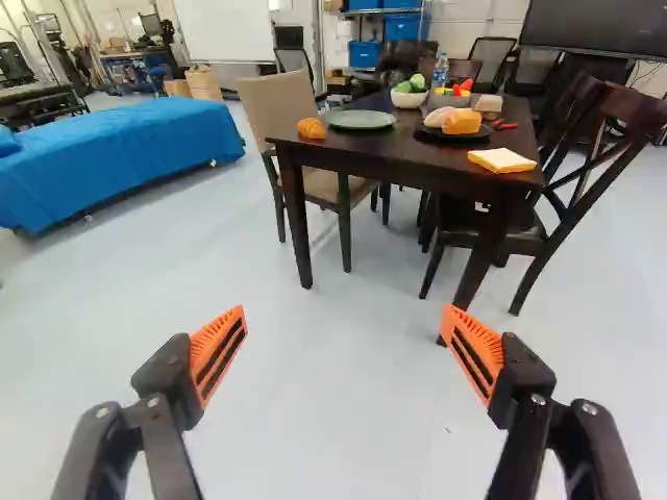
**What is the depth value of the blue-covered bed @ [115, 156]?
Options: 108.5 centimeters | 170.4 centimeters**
170.4 centimeters

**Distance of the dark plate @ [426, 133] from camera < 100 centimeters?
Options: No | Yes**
Yes

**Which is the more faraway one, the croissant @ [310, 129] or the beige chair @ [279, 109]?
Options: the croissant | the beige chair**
the beige chair

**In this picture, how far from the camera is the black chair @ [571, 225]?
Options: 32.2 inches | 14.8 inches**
32.2 inches

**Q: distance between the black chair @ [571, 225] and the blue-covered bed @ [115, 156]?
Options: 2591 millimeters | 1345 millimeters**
2591 millimeters

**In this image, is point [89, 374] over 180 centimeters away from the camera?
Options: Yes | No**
No

